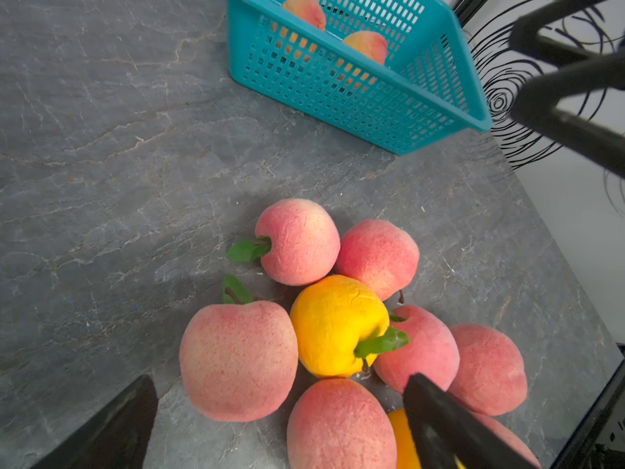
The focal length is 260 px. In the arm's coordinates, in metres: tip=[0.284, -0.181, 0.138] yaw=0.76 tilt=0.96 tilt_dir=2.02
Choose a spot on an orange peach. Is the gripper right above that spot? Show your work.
Orange peach: at (238, 344)
Going straight down, the gripper lands at: (233, 378)
Offset right in the image ≈ 0.002 m
Offset up in the image ≈ 0.016 m
Image right, in the arm's axes = (cos(yaw), sin(yaw)) = (cos(0.76), sin(0.76)) = (0.725, 0.689)
Image up, in the arm's axes = (-sin(yaw), cos(yaw)) = (-0.689, 0.725)
Move = offset right * image right + offset up * image up = 0.002 * (0.725, 0.689) + 0.016 * (-0.689, 0.725) = (-0.010, 0.013) m
Target = tip + move = (0.284, -0.181) + (-0.010, 0.013) = (0.274, -0.168) m
Distance to move = sqrt((-0.010)^2 + 0.013^2) = 0.016 m
Lined up (within 0.02 m)? 0.016 < 0.02, so yes
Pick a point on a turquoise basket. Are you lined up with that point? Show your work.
Turquoise basket: at (402, 103)
Going straight down, the gripper lands at: (233, 378)
Offset right in the image ≈ 0.176 m
Offset up in the image ≈ 0.263 m
Image right, in the arm's axes = (cos(yaw), sin(yaw)) = (cos(0.76), sin(0.76)) = (0.725, 0.689)
Image up, in the arm's axes = (-sin(yaw), cos(yaw)) = (-0.689, 0.725)
Move = offset right * image right + offset up * image up = 0.176 * (0.725, 0.689) + 0.263 * (-0.689, 0.725) = (-0.054, 0.312) m
Target = tip + move = (0.284, -0.181) + (-0.054, 0.312) = (0.230, 0.131) m
Distance to move = sqrt((-0.054)^2 + 0.312^2) = 0.317 m
Lined up (within 0.02 m)? 0.317 >= 0.02, so no
